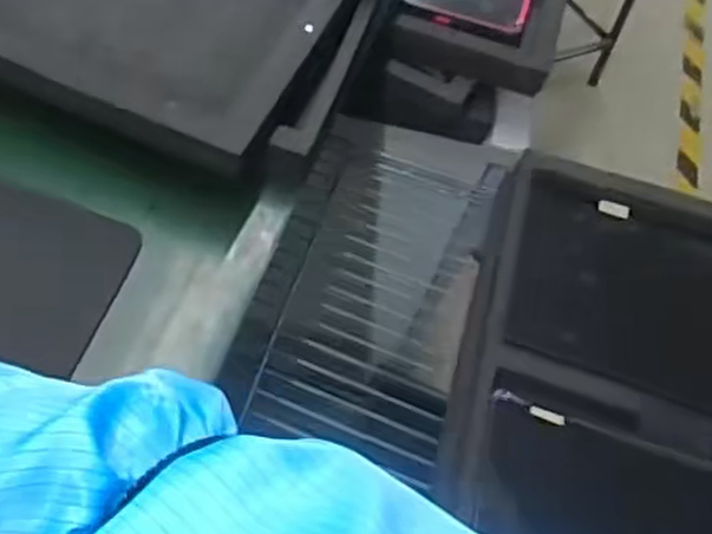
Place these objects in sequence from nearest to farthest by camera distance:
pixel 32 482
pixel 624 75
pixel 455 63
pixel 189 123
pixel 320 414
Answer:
pixel 32 482, pixel 189 123, pixel 320 414, pixel 455 63, pixel 624 75

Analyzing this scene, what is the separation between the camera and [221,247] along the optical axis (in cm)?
53.5

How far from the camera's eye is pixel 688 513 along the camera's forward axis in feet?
2.099

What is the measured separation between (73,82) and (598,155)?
5.174 ft

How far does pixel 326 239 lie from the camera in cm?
77.7

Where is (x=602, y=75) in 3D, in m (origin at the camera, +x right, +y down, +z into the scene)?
(0.530, -0.430, 1.887)

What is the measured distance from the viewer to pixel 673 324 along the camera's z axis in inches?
30.35

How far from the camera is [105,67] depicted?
53.8cm

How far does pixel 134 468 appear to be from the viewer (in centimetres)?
27.3

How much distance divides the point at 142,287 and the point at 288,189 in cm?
13.3

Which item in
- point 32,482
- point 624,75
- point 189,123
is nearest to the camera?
point 32,482

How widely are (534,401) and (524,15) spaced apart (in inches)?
14.29

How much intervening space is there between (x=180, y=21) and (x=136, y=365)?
0.868 ft

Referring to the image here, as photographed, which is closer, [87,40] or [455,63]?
[87,40]

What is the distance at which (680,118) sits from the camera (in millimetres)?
1907

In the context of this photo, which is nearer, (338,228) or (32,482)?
(32,482)

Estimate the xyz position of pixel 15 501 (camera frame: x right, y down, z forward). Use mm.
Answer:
(-108, 74, 254)

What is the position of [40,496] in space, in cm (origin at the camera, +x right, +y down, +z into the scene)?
(-10.0, 7.2, 25.5)

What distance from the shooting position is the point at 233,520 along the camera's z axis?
235 mm

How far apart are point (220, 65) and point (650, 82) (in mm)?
1515

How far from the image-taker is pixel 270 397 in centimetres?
68.5

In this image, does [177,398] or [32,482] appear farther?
[177,398]

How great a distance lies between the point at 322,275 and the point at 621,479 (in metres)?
0.287
